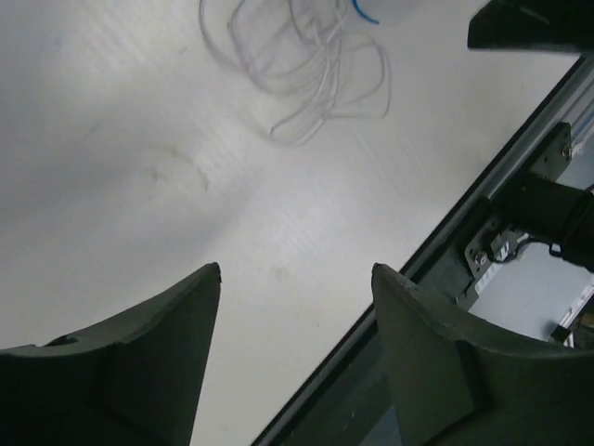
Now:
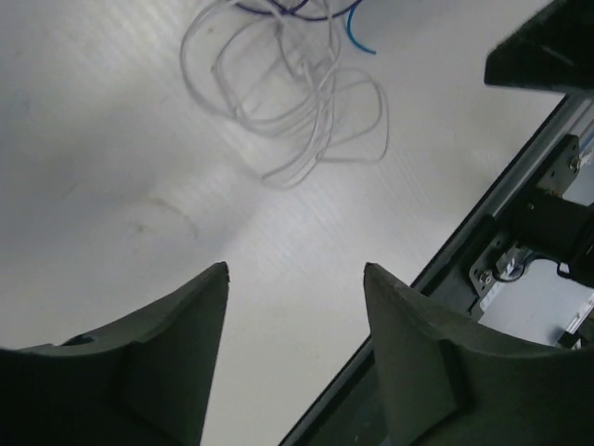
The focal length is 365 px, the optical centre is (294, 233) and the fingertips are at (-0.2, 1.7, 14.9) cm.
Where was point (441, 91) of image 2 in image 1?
[439, 66]
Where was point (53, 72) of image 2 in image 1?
[82, 15]
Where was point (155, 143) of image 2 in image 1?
[172, 93]
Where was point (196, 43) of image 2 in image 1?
[213, 1]
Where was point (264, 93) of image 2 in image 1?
[274, 54]
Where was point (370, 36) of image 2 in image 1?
[374, 8]
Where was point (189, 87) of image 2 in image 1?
[206, 40]
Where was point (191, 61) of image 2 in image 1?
[209, 16]
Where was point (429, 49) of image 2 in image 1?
[428, 24]
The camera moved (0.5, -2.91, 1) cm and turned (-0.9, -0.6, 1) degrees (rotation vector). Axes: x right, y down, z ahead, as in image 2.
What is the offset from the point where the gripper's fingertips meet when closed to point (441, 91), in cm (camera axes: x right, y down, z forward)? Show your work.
In image 1: (439, 66)
Lens distortion: small
With the camera's turn undone = (439, 66) rotated by (0.9, 0.6, -1) degrees = (442, 56)
Disparity in y = 56 - 91 = -35 px
Pixels from centre = 56 - 233 = -177 px
Depth = (focal length * move down - pixels from centre * move ahead) / disparity = (365 * (-2.91) - (-177) * 1) / (-35) = (-1062.15 - (-177)) / (-35) = -885.15 / (-35) = 25.3 cm
Right of the camera ≈ 10.4 cm
Down from the camera ≈ -10.0 cm
Offset = (right, down, depth) - fingertips = (10.4, -10.0, 25.3) - (-0.2, 1.7, 14.9) = (10.6, -11.7, 10.4) cm
Between the fingers? no
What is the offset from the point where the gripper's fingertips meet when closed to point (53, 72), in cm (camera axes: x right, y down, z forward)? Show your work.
In image 1: (82, 15)
Lens distortion: small
With the camera's turn undone = (82, 15) rotated by (0.9, 0.6, -1) degrees = (81, 12)
Disparity in y = 12 - 72 = -60 px
Pixels from centre = 12 - 233 = -221 px
Depth = (focal length * move down - pixels from centre * move ahead) / disparity = (365 * (-2.91) - (-221) * 1) / (-60) = (-1062.15 - (-221)) / (-60) = -841.15 / (-60) = 14.0 cm
Right of the camera = (x - centre x) * depth / focal length = (53 - 294) * 14.0 / 365 = -9.2 cm
Down from the camera = (y - centre y) * depth / focal length = (72 - 233) * 14.0 / 365 = -6.2 cm
Offset = (right, down, depth) - fingertips = (-9.2, -6.2, 14.0) - (-0.2, 1.7, 14.9) = (-9.0, -7.9, -0.9) cm
Between the fingers? no
